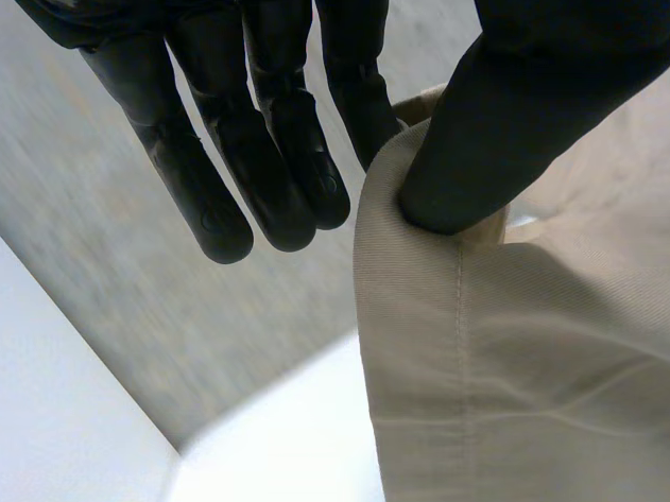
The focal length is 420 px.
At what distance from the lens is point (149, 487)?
0.622 metres

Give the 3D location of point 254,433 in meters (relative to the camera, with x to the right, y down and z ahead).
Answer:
(-0.126, 0.285, 0.647)

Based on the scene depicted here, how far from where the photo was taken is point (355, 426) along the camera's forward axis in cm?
52.4

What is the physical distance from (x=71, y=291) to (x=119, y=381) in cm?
17.5

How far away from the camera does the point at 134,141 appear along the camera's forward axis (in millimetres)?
673

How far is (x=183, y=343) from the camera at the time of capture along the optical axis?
0.730 metres

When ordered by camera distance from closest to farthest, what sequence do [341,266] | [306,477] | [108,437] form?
1. [306,477]
2. [108,437]
3. [341,266]

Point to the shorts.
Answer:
(474,347)

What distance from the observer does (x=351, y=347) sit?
725 mm

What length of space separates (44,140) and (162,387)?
45.2cm

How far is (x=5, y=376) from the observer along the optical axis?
0.528m

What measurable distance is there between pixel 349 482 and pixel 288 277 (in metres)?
0.375

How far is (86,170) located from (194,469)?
1.667ft

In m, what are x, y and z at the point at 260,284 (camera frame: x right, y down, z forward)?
(-0.131, 0.060, 0.737)

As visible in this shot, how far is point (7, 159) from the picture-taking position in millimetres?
648

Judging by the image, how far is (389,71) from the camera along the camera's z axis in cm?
72.0

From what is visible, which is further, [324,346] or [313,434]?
[324,346]

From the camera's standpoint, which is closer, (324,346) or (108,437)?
(108,437)
